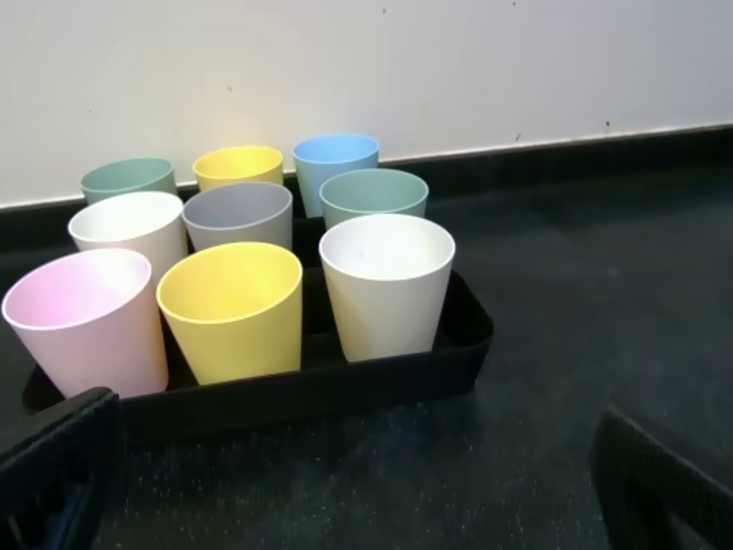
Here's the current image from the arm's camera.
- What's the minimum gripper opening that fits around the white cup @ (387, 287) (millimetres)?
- 64 mm.
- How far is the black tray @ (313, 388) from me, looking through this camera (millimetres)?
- 266 mm.
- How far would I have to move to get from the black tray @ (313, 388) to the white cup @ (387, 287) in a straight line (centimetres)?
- 6.8 cm.
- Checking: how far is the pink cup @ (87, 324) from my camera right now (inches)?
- 9.1 in.
